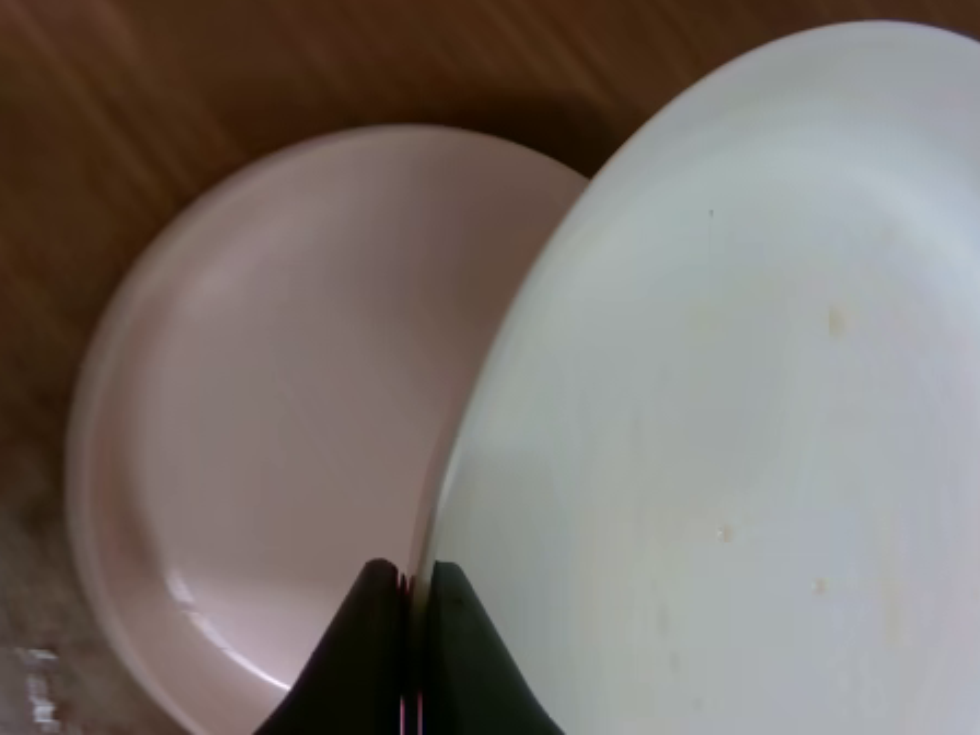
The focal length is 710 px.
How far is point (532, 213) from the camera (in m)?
0.217
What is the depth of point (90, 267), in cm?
20.2
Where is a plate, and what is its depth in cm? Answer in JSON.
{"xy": [309, 307], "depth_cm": 21.1}
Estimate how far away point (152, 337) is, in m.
0.199
